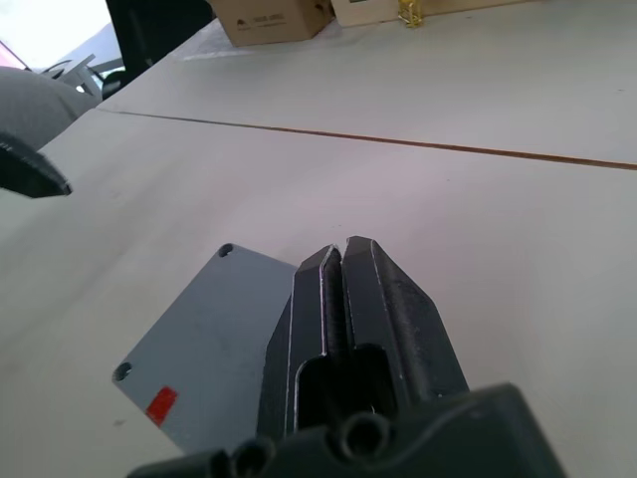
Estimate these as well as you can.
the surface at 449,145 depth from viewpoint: 0.23 m
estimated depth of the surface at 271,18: 0.44 m
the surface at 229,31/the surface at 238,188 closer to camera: the surface at 238,188
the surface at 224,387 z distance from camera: 0.11 m
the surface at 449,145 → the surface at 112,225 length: 0.28 m
